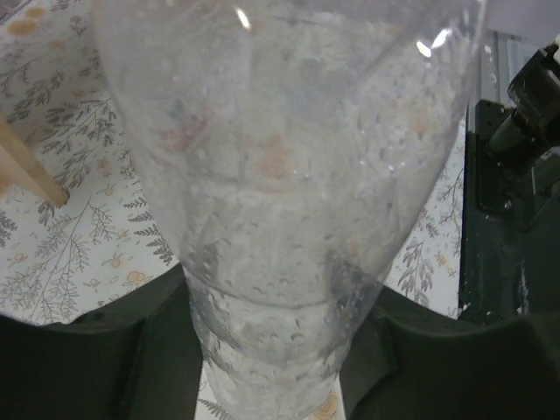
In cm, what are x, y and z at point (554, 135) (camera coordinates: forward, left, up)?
(37.1, -30.8, 8.5)

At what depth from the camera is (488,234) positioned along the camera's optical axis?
401mm

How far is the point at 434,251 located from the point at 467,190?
108 mm

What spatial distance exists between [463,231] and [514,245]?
60mm

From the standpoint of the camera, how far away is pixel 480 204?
413mm

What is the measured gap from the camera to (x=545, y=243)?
15.67 inches

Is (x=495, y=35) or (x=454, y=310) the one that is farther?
(x=495, y=35)

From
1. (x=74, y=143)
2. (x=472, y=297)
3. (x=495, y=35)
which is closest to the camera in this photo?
(x=472, y=297)

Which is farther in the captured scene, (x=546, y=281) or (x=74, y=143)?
(x=74, y=143)

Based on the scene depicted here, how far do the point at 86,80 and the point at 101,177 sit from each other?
0.171 metres

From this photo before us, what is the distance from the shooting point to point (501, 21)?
58.3 centimetres

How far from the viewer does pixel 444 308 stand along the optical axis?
35.0 centimetres

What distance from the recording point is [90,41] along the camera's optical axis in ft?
1.671

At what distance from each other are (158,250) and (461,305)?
322 millimetres

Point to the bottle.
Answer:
(280, 175)

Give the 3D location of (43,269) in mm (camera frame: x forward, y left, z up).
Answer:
(338, 229, -56)

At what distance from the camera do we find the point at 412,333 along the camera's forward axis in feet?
0.213

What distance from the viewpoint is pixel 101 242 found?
0.356 m
